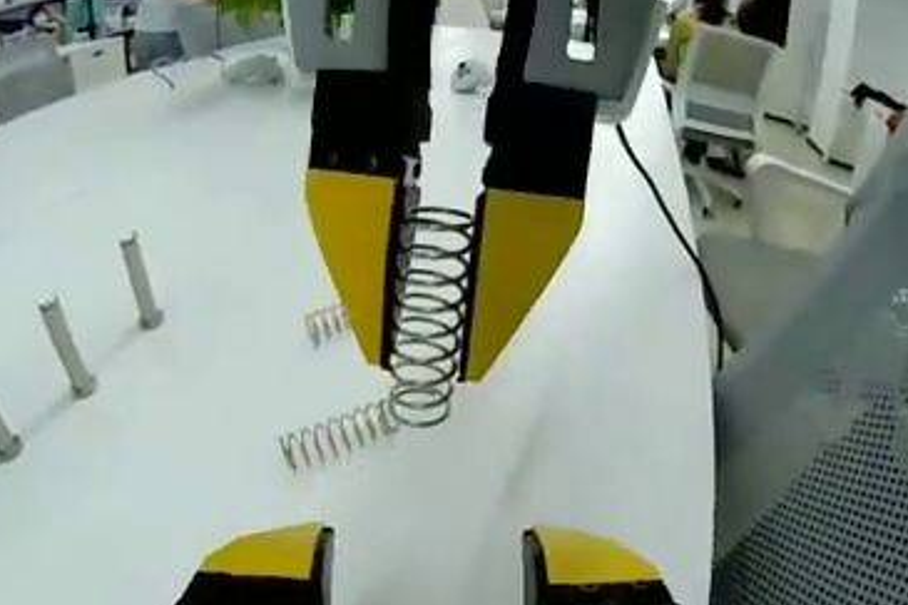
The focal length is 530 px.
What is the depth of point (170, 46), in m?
1.234
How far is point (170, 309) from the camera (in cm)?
29.4
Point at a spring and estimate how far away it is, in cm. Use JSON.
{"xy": [342, 434], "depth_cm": 22.4}
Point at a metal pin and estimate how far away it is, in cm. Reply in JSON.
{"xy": [6, 441], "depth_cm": 18.1}
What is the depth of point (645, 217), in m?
0.436
